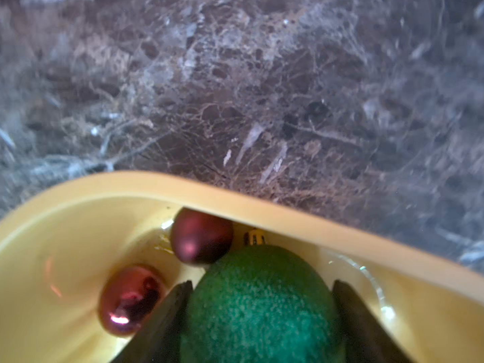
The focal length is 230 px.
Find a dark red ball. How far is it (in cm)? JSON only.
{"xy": [200, 231], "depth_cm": 9.6}
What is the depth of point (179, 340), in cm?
6.5
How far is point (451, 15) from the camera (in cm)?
11.9
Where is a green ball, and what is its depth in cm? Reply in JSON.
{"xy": [261, 314], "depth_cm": 6.2}
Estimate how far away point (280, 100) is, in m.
0.121
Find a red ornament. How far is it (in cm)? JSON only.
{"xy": [135, 289], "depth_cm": 9.9}
